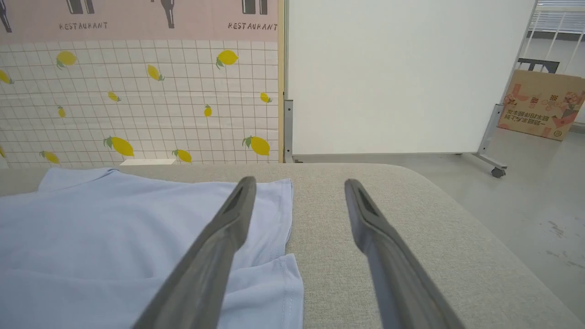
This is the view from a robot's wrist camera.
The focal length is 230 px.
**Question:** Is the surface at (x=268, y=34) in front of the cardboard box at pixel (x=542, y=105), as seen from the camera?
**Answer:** Yes.

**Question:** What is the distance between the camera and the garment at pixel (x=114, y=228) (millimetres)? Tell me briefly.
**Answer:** From the lens, the garment at pixel (x=114, y=228) is about 297 millimetres away.

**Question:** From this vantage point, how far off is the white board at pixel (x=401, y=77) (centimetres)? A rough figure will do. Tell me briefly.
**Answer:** The camera sees the white board at pixel (x=401, y=77) at a depth of 108 centimetres.

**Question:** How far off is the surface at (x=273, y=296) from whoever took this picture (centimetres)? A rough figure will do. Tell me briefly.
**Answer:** The distance between the lens and the surface at (x=273, y=296) is 23 centimetres.

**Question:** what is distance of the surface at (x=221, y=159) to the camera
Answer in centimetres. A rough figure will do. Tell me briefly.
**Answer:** The camera is separated from the surface at (x=221, y=159) by 103 centimetres.

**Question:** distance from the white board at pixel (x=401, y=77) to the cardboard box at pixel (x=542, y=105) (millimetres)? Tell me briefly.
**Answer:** The white board at pixel (x=401, y=77) and the cardboard box at pixel (x=542, y=105) are 1716 millimetres apart.

